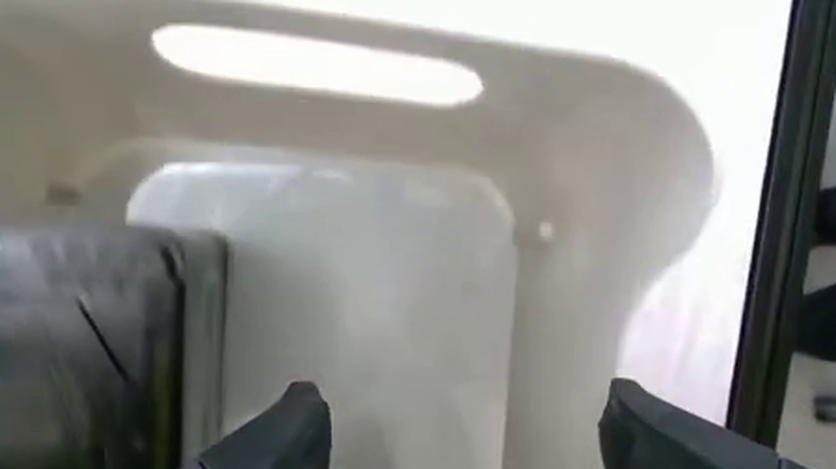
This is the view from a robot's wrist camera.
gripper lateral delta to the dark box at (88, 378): left 5 cm
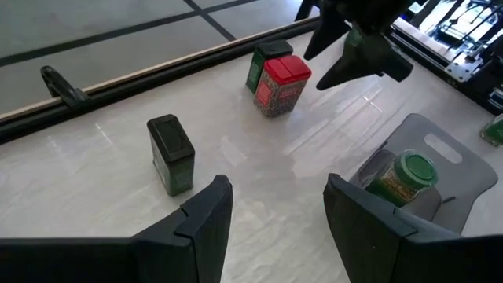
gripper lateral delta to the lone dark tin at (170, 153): left 9 cm
